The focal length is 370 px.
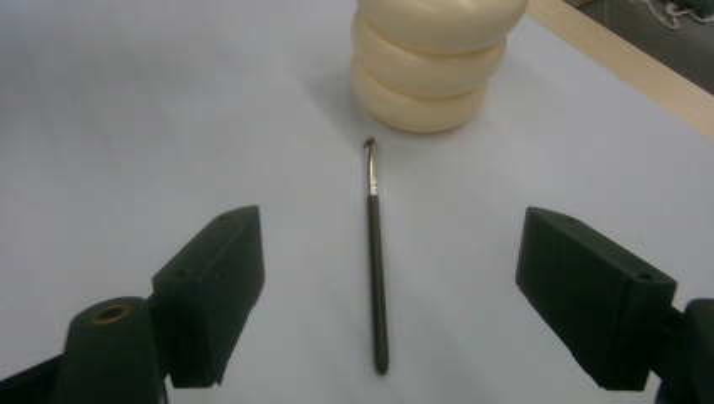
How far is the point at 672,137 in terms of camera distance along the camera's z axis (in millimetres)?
282

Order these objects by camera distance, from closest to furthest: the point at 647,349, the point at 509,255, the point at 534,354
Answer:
the point at 647,349, the point at 534,354, the point at 509,255

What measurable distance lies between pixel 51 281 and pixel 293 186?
0.459 feet

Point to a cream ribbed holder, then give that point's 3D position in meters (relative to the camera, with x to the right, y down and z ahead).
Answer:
[428,68], at (0.043, -0.079, 0.216)

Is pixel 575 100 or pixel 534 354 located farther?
pixel 575 100

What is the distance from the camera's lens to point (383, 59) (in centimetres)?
22.4

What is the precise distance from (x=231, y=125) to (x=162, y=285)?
21.5 cm

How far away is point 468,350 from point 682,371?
0.137 meters

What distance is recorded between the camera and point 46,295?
190mm

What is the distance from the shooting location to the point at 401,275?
209mm

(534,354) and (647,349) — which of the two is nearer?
(647,349)

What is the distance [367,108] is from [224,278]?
8.34 inches

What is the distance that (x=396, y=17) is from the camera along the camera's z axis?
7.81 inches

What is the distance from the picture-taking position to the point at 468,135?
0.883 feet

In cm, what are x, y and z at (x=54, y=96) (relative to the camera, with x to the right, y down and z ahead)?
(-21.9, -7.6, 26.4)

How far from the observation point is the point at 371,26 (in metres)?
0.221

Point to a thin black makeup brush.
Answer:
(376, 253)

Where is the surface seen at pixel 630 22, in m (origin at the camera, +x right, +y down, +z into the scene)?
(1.248, -0.816, 1.652)

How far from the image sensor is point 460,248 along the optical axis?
0.722 ft
